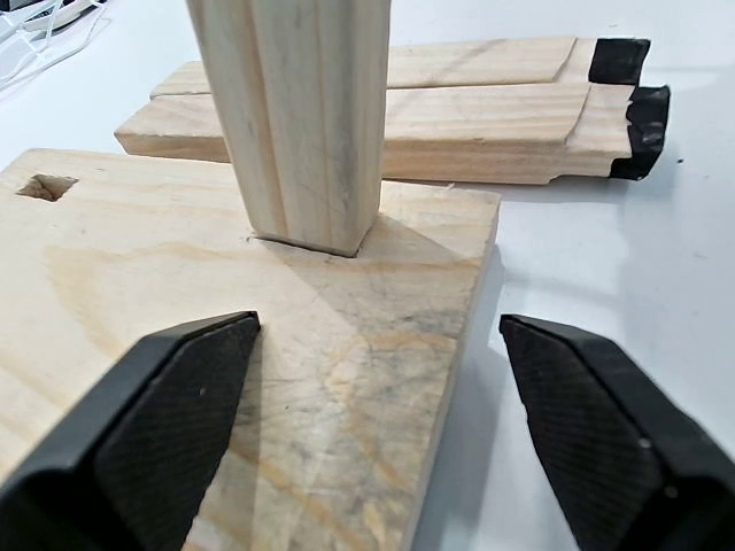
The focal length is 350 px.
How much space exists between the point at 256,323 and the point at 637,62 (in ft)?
0.62

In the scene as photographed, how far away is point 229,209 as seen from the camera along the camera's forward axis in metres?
0.13

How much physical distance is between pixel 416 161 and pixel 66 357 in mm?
144

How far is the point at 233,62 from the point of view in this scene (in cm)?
7.9

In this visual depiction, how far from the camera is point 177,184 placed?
0.462ft

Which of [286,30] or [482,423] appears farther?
[482,423]

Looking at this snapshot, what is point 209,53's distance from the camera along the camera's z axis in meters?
0.08

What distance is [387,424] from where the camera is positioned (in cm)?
8.0

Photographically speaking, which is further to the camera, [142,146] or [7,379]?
[142,146]

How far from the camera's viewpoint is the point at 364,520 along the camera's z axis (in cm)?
7.1

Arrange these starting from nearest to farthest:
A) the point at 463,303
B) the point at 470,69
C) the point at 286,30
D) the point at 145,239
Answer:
the point at 286,30 → the point at 463,303 → the point at 145,239 → the point at 470,69

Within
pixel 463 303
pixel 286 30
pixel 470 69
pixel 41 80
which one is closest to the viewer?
pixel 286 30

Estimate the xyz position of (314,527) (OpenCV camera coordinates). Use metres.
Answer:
(-0.012, 0.046, 0.071)

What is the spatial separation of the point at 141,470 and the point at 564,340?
0.08 meters

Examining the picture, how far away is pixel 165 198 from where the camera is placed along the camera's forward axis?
13.6cm

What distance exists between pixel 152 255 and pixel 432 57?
16.5 centimetres

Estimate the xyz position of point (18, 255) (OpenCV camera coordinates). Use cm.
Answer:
(-13.4, -1.7, 12.9)

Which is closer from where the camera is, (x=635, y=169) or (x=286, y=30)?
(x=286, y=30)

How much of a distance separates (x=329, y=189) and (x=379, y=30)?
3.8 centimetres

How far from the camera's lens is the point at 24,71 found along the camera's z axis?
0.37 meters

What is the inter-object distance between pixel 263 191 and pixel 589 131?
0.413 feet

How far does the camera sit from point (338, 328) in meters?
0.10

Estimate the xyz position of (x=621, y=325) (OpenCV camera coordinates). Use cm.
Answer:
(7.8, 0.8, 11.0)
